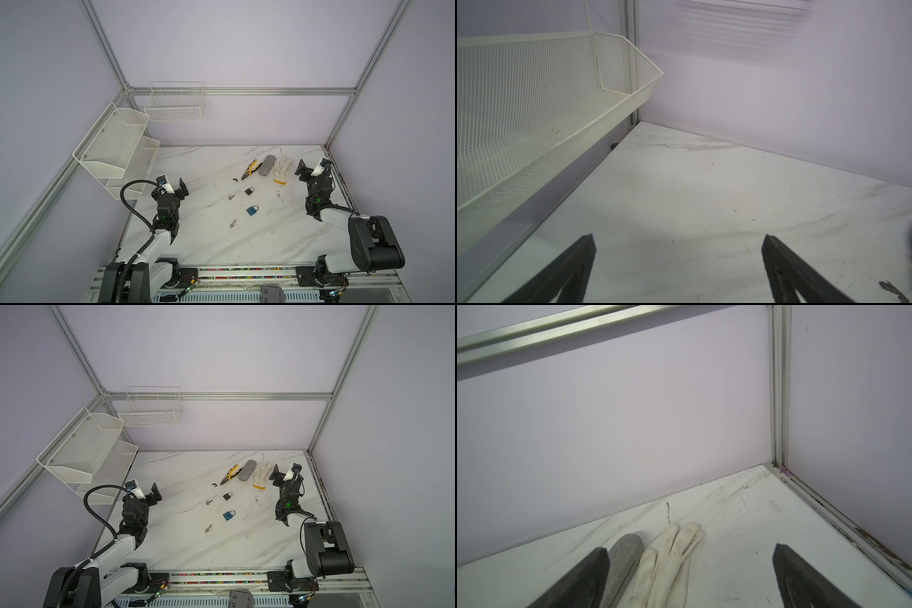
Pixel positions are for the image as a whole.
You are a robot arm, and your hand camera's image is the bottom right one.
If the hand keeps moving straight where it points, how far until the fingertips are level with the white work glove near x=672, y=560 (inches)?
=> 4.8 inches
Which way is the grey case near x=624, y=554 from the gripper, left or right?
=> Left
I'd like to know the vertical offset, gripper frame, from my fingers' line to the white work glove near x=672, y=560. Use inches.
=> Down 7.4 inches
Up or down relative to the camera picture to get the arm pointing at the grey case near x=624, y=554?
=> Down
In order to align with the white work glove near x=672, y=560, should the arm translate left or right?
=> Left
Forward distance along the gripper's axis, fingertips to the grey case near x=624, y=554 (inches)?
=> 5.4 inches
